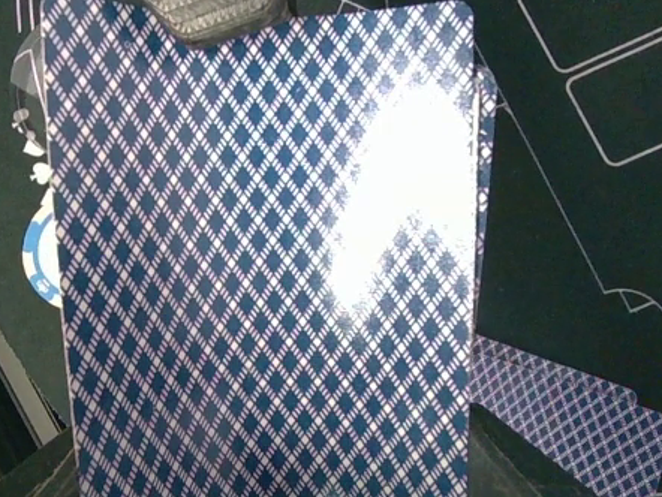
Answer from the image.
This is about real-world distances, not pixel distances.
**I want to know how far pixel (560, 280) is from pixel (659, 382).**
4.3 centimetres or so.

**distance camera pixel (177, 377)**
I'd say 8.0 centimetres.

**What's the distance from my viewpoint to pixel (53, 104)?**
7.2 centimetres from the camera.

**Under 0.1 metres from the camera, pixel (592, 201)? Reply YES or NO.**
NO

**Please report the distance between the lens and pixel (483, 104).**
Pixel (483, 104) sits about 8.1 centimetres away.

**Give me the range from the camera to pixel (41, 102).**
Depth: 20.2 centimetres.

